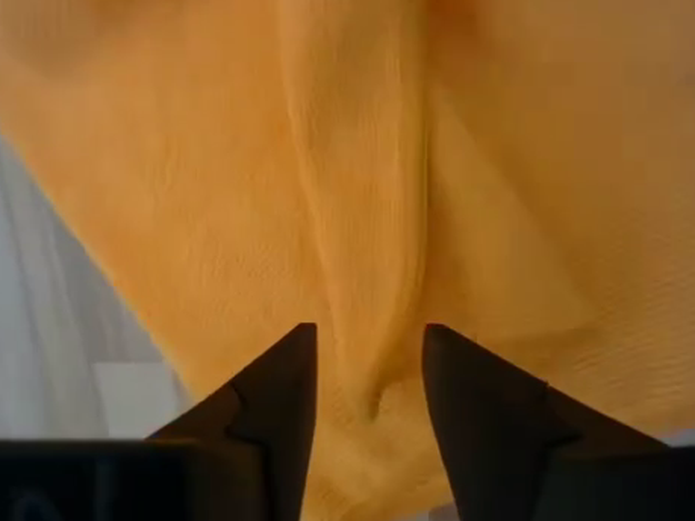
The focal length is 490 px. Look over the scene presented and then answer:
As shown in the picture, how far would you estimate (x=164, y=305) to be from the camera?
169 millimetres

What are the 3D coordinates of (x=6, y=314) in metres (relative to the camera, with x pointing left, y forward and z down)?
(0.150, 0.209, 0.024)

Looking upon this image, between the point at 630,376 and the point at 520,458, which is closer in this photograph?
the point at 520,458

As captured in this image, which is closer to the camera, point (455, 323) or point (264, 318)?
point (455, 323)

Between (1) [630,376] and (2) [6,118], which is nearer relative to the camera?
(1) [630,376]

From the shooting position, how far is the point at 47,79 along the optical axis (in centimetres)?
17.1

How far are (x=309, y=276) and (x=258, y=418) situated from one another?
3.34 inches

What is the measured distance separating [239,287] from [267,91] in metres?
0.060

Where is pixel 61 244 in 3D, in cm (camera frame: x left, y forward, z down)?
(11.3, 19.0, -0.6)

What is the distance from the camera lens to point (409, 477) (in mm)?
145

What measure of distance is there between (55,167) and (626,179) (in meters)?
0.185

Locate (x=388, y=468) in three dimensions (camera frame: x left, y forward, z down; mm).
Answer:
(-12, 146, 63)

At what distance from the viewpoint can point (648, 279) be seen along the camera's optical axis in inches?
4.66

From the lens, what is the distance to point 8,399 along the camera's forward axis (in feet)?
0.718

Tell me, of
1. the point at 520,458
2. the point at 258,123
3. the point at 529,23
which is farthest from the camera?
the point at 258,123

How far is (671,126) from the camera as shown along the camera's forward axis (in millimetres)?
112

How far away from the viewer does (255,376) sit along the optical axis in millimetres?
77

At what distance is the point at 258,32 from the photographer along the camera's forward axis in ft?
0.461

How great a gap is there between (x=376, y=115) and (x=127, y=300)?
4.41 inches

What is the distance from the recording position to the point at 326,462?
15.6cm

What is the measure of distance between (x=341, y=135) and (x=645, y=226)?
0.256 feet

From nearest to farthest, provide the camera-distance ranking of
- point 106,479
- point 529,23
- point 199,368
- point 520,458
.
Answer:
point 106,479
point 520,458
point 529,23
point 199,368

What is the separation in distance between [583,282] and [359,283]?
5.7 centimetres
